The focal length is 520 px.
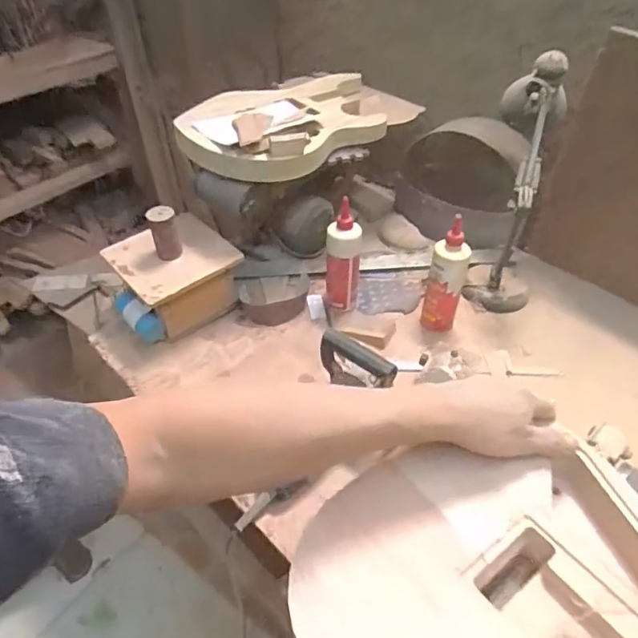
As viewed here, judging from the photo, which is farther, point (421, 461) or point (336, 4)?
point (336, 4)

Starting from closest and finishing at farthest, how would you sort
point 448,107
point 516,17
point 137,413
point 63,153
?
point 137,413 < point 516,17 < point 448,107 < point 63,153

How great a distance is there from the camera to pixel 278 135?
2.987ft

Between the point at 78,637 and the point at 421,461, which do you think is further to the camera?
the point at 78,637

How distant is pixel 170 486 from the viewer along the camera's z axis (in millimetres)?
337

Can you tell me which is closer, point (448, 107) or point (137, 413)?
point (137, 413)

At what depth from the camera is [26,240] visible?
5.634ft

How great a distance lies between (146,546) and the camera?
1.392 m

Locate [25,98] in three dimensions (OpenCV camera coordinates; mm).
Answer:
(-847, -634, 1510)

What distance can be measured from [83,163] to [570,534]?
1.824m

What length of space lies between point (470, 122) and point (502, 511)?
95.6 cm

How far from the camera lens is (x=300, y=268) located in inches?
44.71

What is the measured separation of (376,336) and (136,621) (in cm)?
99.8

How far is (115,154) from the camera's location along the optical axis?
1807mm

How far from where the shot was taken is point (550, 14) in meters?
1.049

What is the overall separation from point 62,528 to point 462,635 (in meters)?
0.272

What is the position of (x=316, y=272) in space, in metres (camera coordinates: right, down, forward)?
(-0.006, -0.102, 1.142)

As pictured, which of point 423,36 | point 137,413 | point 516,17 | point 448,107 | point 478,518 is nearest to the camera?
point 137,413

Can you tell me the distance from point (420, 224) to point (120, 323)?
736 millimetres

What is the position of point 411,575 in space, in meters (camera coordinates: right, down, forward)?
(0.068, 0.189, 0.385)

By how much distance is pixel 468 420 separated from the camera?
412 mm

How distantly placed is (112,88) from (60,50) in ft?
0.644

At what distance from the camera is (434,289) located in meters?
0.981
